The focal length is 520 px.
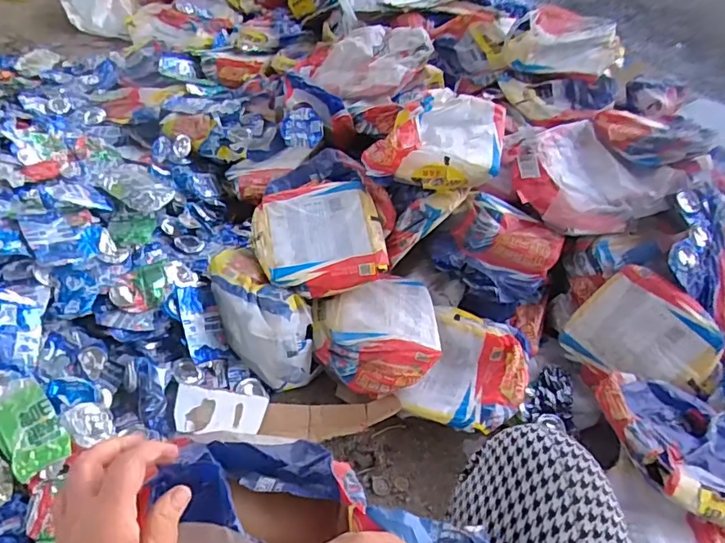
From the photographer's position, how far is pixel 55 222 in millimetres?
1043

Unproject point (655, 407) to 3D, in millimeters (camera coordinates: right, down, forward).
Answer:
(492, 229, 879)

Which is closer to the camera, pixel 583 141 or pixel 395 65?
pixel 583 141

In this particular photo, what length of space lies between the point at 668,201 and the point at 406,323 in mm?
599

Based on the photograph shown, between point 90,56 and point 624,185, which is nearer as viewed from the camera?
point 624,185

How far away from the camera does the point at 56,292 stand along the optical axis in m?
0.962

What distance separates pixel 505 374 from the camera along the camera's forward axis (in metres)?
0.963

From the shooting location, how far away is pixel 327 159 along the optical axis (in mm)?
1177

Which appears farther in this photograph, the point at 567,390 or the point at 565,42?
the point at 565,42

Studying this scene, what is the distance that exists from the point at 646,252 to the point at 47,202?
1.239 metres

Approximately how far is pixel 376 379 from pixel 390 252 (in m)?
0.266

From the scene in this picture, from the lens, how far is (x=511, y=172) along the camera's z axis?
113.7cm

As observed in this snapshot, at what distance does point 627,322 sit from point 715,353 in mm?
147

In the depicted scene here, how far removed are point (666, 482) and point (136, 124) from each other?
58.22 inches

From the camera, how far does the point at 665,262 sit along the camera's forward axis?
1.033m

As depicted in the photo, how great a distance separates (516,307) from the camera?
3.585 feet

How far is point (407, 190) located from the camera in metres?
1.154

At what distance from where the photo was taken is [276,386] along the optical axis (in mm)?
987

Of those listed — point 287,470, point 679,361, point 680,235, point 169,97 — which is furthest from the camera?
point 169,97

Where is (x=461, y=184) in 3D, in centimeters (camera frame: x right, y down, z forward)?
(20.3, -17.8, 106.9)

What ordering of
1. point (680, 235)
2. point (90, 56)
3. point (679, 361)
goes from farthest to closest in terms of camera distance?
point (90, 56) > point (680, 235) > point (679, 361)

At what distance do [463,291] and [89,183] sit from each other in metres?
0.862

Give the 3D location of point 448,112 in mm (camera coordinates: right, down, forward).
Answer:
(186, -343, 1129)
